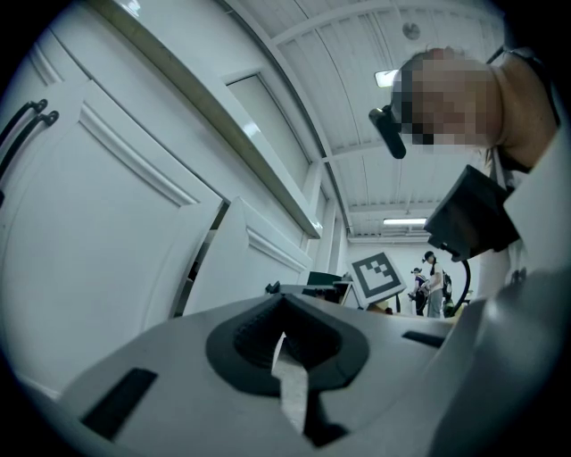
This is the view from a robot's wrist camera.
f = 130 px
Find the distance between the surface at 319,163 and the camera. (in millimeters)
It's roughly 2147 mm from the lens.
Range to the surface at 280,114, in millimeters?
Its depth is about 1497 mm.
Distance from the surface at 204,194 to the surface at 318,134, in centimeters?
Roughly 226.1 cm in a straight line.
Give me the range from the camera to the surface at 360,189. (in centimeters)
About 277.0 cm.
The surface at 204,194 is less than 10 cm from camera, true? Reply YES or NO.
NO
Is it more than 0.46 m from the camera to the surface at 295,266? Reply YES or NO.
NO
